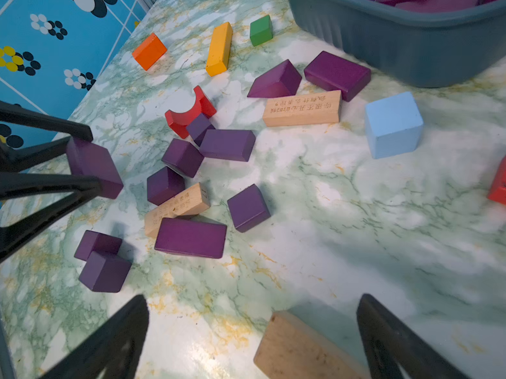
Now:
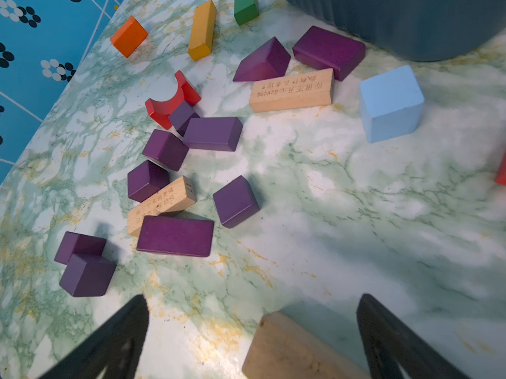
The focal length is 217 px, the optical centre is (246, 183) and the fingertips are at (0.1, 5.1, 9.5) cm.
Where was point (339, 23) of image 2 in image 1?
[347, 50]
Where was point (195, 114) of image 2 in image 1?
[211, 126]
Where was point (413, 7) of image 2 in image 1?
[413, 42]
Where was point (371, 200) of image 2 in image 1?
[374, 211]
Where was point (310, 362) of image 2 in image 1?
[317, 354]
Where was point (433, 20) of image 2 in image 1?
[431, 53]
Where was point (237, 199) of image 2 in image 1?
[249, 206]
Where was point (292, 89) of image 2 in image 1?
[303, 107]
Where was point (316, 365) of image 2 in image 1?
[323, 357]
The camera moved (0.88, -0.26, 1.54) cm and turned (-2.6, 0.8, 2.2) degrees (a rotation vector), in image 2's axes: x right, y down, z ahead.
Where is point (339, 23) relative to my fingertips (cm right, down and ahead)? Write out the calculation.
In image 1: (347, 50)
Lens distortion: small, but non-square pixels can throw off triangulation
Estimated depth: about 19.6 cm
Right of the camera: about 8.4 cm
Down from the camera: about -13.5 cm
Offset = (right, down, depth) - fingertips = (8.4, -13.5, 19.6) - (0.1, 5.1, 9.5) = (8.3, -18.6, 10.1) cm
Is that point where the fingertips would close? no
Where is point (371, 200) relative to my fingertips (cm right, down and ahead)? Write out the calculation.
In image 1: (374, 211)
Lens distortion: small
Without the rotation = (374, 211) rotated by (2.6, -0.8, -2.2) degrees = (370, 196)
Disparity in y = 196 - 200 = -4 px, too small to triangulate
Estimated depth: about 14.7 cm
Right of the camera = (x - centre x) * depth / focal length = (371 - 246) * 14.7 / 217 = 8.5 cm
Down from the camera = (y - centre y) * depth / focal length = (200 - 183) * 14.7 / 217 = 1.2 cm
Offset = (right, down, depth) - fingertips = (8.5, 1.2, 14.7) - (0.1, 5.1, 9.5) = (8.4, -3.9, 5.2) cm
Is that point where the fingertips would close? no
